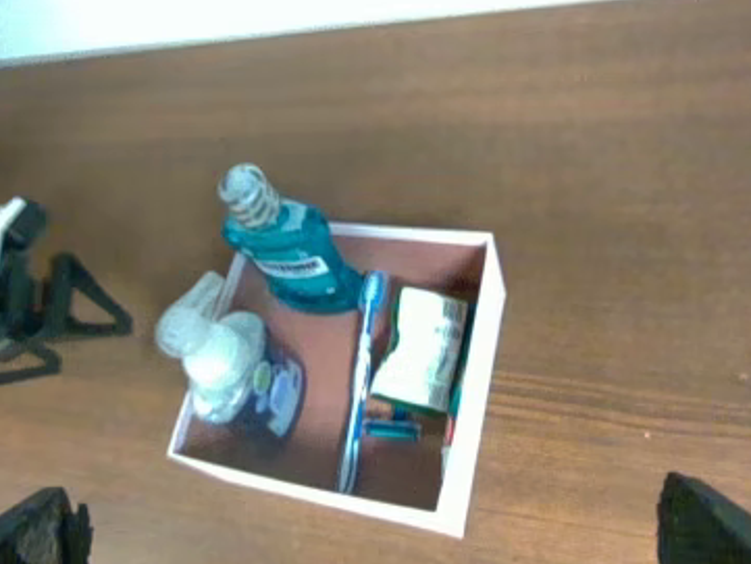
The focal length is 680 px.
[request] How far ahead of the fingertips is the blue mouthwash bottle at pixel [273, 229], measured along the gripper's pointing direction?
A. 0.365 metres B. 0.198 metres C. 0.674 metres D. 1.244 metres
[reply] A
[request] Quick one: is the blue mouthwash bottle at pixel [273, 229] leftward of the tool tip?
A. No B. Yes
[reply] B
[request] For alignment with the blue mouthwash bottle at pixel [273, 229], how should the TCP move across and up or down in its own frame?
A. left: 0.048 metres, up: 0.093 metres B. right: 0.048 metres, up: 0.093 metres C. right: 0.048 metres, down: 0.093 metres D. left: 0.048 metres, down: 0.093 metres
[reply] D
